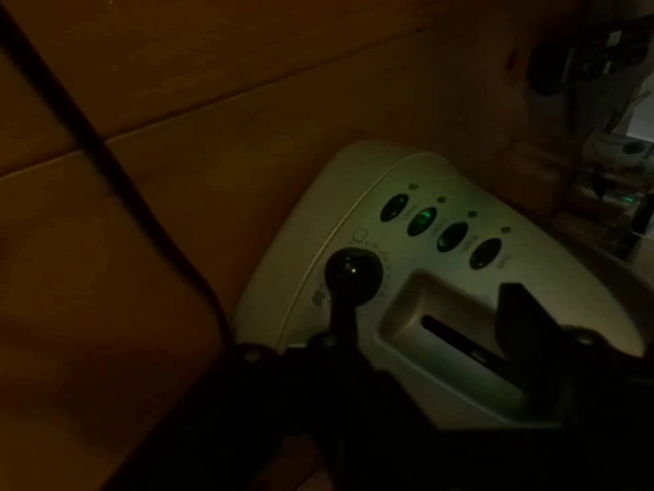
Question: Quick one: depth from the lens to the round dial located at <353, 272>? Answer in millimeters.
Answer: About 203mm.

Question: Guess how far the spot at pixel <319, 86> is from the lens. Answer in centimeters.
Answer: That's 24.2cm.

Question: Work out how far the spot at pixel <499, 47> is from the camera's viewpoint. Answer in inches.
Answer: The spot at pixel <499, 47> sits about 13.4in away.

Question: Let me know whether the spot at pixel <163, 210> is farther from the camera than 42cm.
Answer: no

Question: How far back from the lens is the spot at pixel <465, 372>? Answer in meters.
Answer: It's 0.179m away.

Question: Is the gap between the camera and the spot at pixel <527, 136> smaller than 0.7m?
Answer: yes

